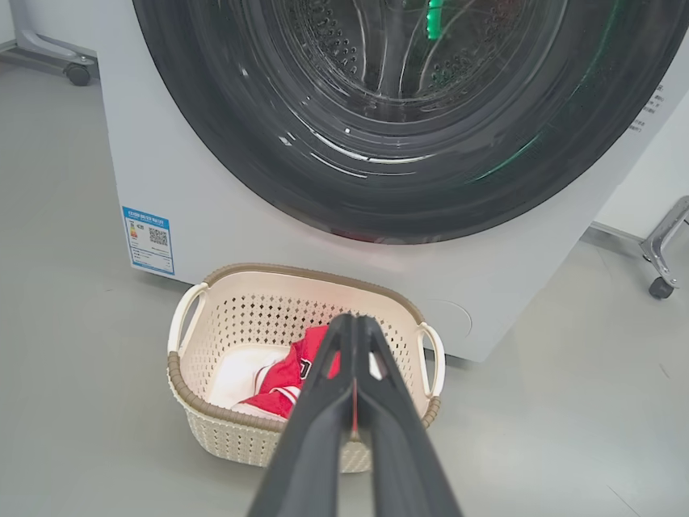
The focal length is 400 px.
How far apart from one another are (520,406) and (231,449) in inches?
18.07

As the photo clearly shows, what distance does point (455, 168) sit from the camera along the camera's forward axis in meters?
0.415

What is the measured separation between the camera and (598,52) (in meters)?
0.335

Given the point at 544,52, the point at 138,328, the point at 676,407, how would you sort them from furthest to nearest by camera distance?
the point at 676,407 > the point at 138,328 > the point at 544,52

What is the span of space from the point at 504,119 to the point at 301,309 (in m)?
0.324

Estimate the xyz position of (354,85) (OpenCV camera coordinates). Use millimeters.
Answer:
(11, -186, 437)

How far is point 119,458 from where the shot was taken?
1.276ft

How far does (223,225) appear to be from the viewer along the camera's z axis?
0.544m

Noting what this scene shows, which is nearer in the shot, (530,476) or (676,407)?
(530,476)

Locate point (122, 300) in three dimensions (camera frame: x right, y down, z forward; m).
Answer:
(-0.298, 0.057, 0.538)

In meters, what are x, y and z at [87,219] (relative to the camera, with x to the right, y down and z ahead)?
(-0.400, -0.061, 0.632)

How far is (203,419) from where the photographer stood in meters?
0.356

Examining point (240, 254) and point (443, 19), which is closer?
point (443, 19)

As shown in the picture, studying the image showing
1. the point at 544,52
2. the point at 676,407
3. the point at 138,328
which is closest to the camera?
the point at 544,52

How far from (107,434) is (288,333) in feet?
0.764

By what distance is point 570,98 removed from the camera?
1.173 feet

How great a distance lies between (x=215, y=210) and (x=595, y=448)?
677 mm

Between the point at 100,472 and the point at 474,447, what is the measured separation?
0.452m

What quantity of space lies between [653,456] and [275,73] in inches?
31.36

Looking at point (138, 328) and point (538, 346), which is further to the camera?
point (538, 346)

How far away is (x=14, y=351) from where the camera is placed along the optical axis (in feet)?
1.436

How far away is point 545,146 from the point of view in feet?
1.247

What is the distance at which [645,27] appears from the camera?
31.3 cm
